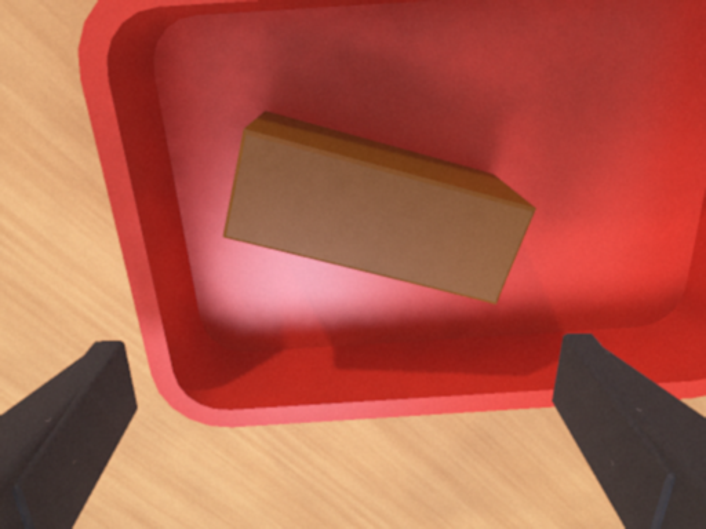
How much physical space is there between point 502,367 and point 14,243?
152 millimetres

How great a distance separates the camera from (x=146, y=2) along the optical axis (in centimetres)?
10.7

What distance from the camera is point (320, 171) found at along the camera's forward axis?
4.48 inches

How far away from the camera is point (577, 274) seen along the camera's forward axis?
16.6cm

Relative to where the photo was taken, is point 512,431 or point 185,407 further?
point 512,431

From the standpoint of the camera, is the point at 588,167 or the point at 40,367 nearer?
the point at 588,167

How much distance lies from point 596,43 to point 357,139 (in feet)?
0.225

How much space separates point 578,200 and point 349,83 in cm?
7.6

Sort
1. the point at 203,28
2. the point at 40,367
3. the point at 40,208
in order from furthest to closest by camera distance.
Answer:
the point at 40,367 → the point at 40,208 → the point at 203,28

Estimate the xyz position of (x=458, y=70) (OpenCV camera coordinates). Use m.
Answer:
(0.028, -0.052, 0.142)

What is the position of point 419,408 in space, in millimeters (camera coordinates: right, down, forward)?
(19, 40, 147)

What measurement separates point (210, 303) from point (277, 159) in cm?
7.1

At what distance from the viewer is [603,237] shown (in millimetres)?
162

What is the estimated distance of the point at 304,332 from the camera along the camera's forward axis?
17.1 cm

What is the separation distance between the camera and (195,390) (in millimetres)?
147

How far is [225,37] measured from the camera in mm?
138

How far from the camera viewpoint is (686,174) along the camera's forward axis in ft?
0.507

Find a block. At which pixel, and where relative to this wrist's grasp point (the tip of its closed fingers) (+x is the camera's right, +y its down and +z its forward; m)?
(374, 208), offset (0.006, -0.036, 0.001)

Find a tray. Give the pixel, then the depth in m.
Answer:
[432, 90], 0.144 m
